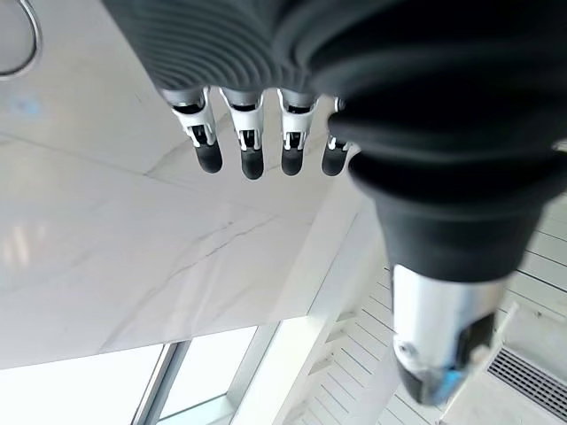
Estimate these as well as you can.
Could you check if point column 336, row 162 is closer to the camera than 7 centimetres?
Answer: no
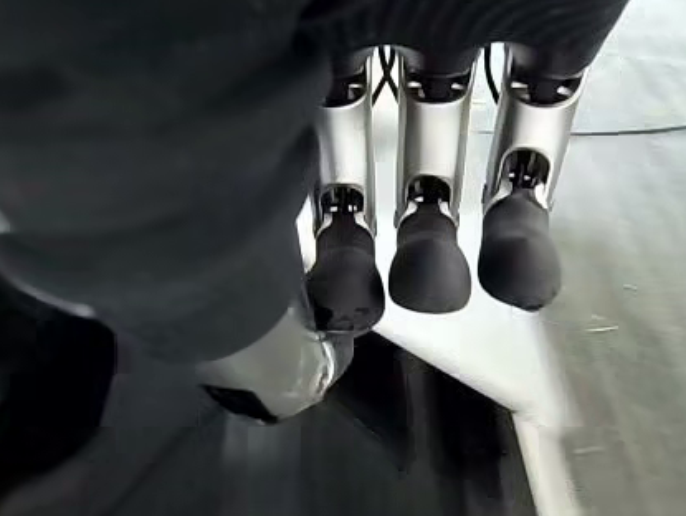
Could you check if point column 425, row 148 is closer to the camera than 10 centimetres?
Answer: no
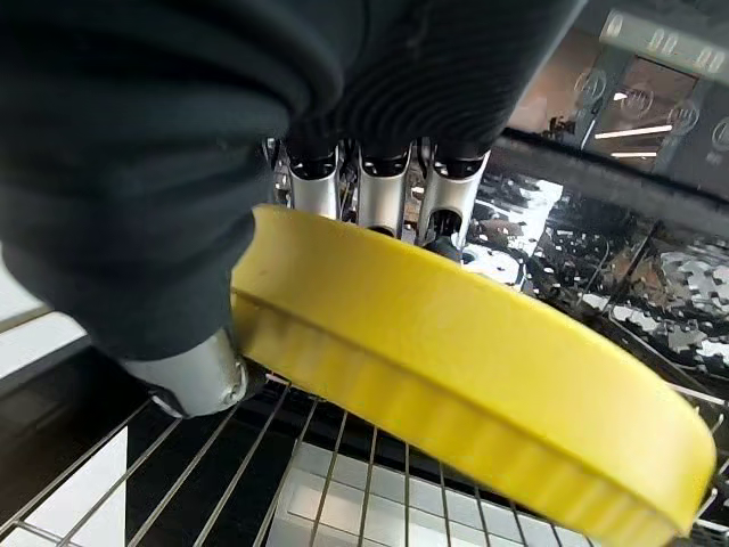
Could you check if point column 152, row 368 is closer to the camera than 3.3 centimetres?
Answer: no
